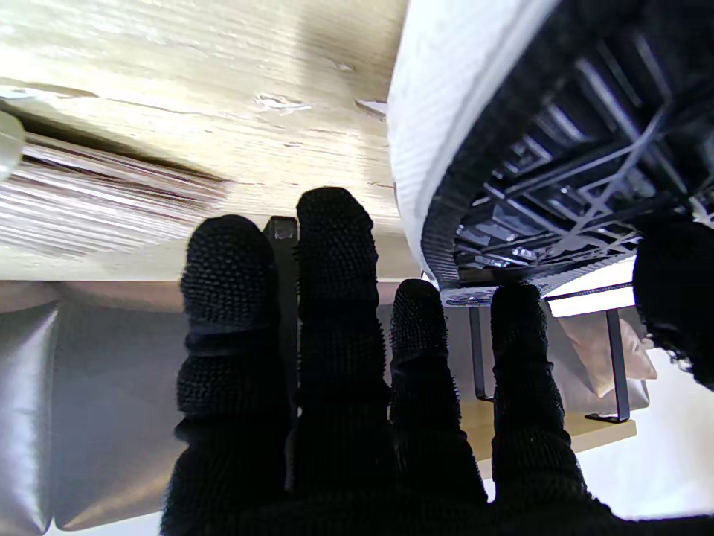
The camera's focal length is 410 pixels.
How far from the camera would you say the point at (x=272, y=219) is? Use a full sentence.
The distance between the camera and the point at (x=272, y=219) comes out to 9.1 inches.
Find the depth of the point at (x=226, y=179). Use a full sentence.
From the viewpoint of this photo, the point at (x=226, y=179) is 7.0 inches away.
Calculate the distance from the point at (x=226, y=179) to the point at (x=265, y=23). Use a full sentence.
The point at (x=226, y=179) and the point at (x=265, y=23) sit about 3.7 inches from each other.
Which sits further from the lens, the point at (x=28, y=80) or the point at (x=233, y=435)? Use a full sentence.
Given the point at (x=233, y=435) and the point at (x=28, y=80), the farther one from the lens is the point at (x=28, y=80).
Find the distance between the point at (x=233, y=435) and the point at (x=28, y=80). Use a full sentence.
The point at (x=233, y=435) and the point at (x=28, y=80) are 4.2 inches apart.
Distance of the point at (x=306, y=169) from the lens? Use a full sentence.
The point at (x=306, y=169) appears at a camera distance of 6.7 inches.
What is the Euclidean distance between the point at (x=306, y=169) and the point at (x=83, y=298)? Use a full sentence.
The distance separating the point at (x=306, y=169) and the point at (x=83, y=298) is roughly 14.6 inches.
